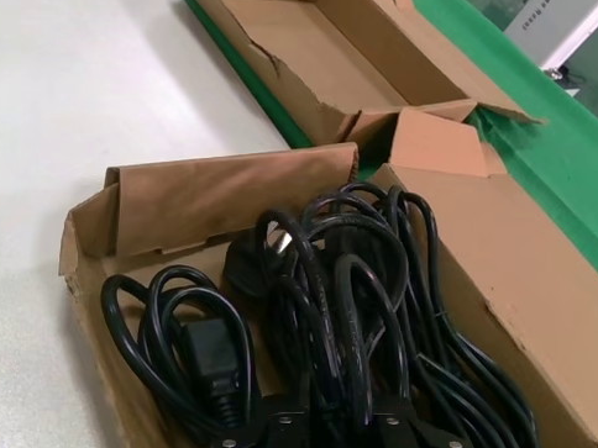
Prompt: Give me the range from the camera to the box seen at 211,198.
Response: Somewhere near 27.0 cm.

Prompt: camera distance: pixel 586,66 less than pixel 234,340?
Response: no

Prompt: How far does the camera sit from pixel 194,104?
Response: About 37.7 cm from the camera.

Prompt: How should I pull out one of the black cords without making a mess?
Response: Gently, untangling it from the others first

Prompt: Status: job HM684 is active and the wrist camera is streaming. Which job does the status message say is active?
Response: The active job is HM684.

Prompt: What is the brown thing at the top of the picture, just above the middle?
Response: An open, empty-looking cardboard box

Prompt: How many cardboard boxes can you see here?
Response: Two

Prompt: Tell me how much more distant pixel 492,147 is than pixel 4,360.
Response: Depth difference is 29.3 cm.

